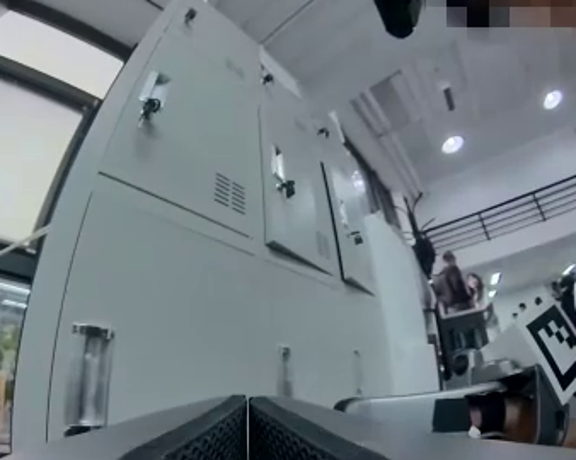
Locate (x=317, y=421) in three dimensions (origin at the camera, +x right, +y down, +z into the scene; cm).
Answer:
(1.3, 6.7, 7.7)

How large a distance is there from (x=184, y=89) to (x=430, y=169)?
19.098 feet

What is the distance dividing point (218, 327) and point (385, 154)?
16.887ft

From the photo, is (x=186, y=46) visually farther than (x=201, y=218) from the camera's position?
Yes

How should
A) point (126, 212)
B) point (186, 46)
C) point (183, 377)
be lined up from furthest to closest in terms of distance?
point (186, 46) > point (126, 212) > point (183, 377)

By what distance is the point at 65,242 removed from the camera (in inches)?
7.81

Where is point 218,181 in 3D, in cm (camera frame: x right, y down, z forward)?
(-11.3, -8.4, 42.4)

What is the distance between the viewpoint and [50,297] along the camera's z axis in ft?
0.551

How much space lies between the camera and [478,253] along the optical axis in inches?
203.03

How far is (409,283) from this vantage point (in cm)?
115.7

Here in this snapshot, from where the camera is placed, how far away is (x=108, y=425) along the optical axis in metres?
0.158

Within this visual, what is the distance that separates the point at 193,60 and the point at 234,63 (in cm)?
18.6

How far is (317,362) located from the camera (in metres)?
0.454

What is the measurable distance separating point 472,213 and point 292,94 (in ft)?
19.376

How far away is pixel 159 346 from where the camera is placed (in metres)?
0.235

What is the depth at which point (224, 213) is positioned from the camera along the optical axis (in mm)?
404

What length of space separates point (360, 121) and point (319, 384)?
14.724 feet

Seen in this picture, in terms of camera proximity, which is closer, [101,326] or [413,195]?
[101,326]

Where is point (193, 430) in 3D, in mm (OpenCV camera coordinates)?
(-28, 63, 63)

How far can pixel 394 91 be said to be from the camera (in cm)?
388.2

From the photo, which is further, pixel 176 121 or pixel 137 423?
pixel 176 121

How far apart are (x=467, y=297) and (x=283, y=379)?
3.144m

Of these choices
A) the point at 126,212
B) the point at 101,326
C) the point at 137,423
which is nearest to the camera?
the point at 137,423
